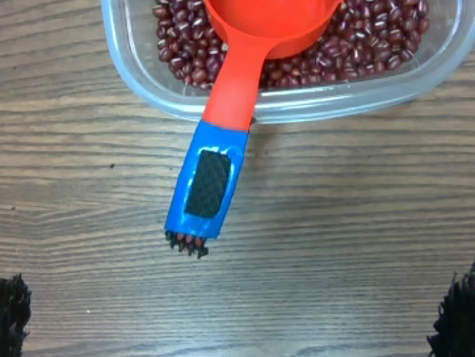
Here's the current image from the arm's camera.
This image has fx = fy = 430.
(1) Which side of the fingers is the bowl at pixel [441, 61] on, and how far over? Give it in m.
Solution: For the bowl: 0.081 metres right.
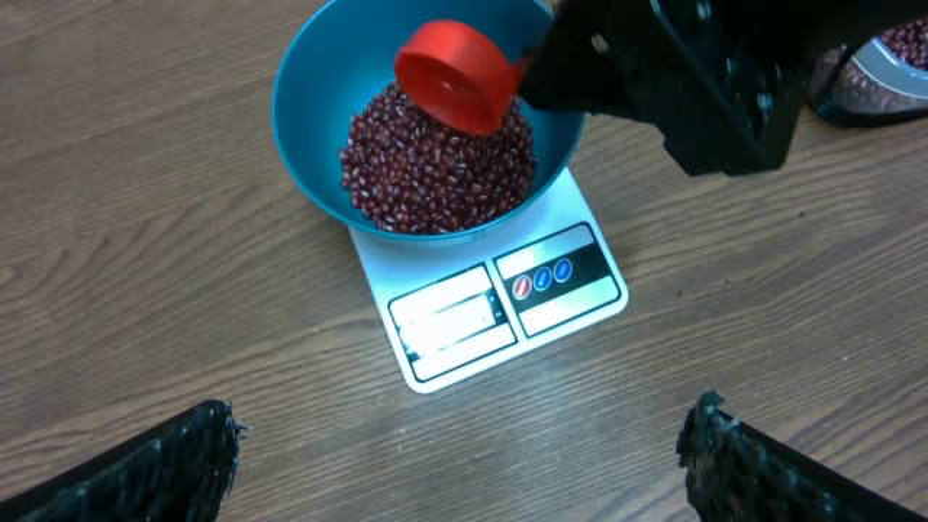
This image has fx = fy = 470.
(2) Which side of the fingers is the white scale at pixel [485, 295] on, and how far over? Give it in m.
Solution: For the white scale: 0.013 metres right.
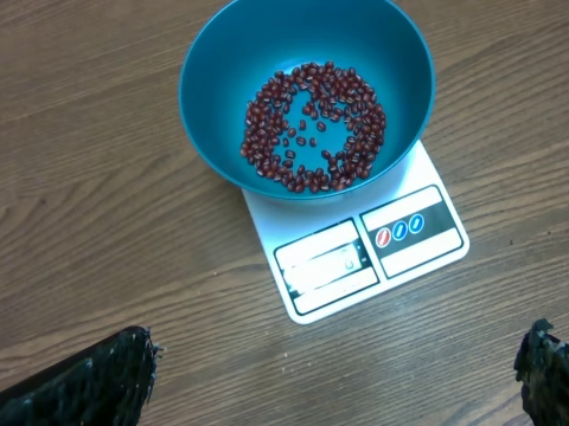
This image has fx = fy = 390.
(3) Which side of the fingers is the blue bowl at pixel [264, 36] on, and how far over? Give it in m.
Solution: For the blue bowl: 0.059 metres left.
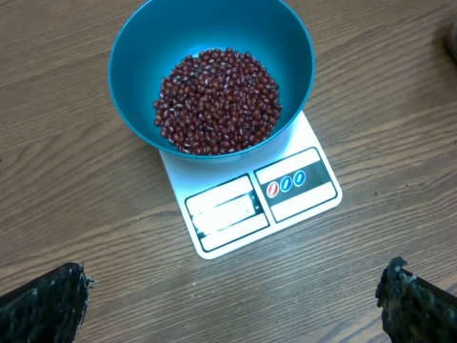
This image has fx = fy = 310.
(4) Which side of the fingers is the white scale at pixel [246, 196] on, and how far over? Give it in m.
Solution: For the white scale: 0.009 metres right.
